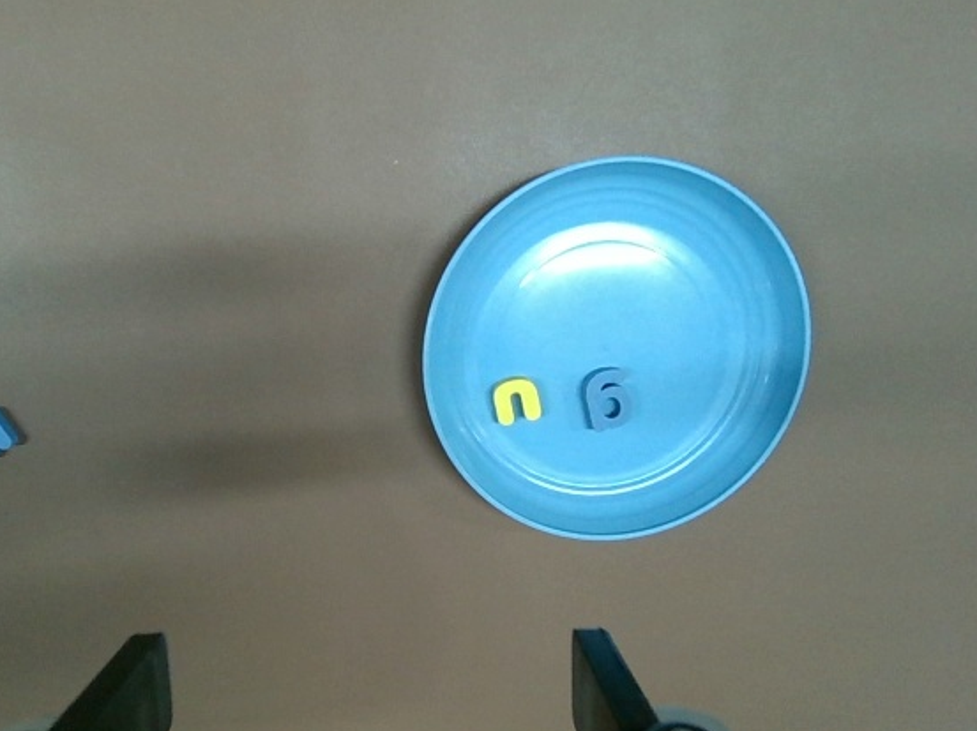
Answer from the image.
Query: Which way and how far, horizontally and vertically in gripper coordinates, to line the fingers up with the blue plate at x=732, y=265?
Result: 175 mm to the right, then 102 mm up.
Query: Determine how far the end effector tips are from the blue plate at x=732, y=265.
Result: 283 mm.
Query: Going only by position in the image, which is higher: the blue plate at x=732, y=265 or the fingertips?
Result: The blue plate at x=732, y=265.
